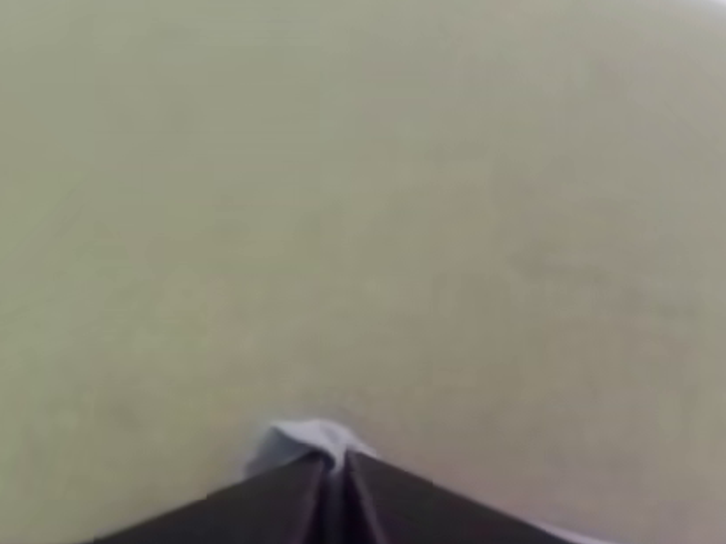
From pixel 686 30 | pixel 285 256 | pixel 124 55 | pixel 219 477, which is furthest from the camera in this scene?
pixel 686 30

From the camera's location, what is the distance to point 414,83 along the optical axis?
0.17 m

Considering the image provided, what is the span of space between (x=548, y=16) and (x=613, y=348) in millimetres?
115

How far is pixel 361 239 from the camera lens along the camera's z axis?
6.09 inches

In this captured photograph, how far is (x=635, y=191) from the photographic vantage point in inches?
6.59

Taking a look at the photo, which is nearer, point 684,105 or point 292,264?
point 292,264

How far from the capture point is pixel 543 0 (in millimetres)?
193

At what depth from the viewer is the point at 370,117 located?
168 mm

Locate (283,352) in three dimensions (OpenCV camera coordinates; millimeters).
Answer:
(-19, 19, 143)

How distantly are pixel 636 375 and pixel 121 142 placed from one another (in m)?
0.15

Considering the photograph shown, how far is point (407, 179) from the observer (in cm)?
16.2

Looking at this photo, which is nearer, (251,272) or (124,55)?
(251,272)

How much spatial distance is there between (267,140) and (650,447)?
131mm

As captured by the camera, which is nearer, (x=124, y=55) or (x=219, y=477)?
(x=219, y=477)

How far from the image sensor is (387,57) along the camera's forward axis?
6.98 inches

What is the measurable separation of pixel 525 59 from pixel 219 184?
4.06 inches

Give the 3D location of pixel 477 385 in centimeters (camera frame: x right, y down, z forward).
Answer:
(2.8, 2.7, 14.3)

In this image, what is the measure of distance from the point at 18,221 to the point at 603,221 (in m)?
0.16

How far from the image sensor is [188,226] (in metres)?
0.15

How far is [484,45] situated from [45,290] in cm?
14.9

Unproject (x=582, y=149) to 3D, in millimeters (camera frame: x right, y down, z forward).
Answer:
(65, -37, 171)

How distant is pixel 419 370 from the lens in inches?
5.65

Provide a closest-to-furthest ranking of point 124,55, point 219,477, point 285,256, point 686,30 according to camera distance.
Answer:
point 219,477
point 285,256
point 124,55
point 686,30
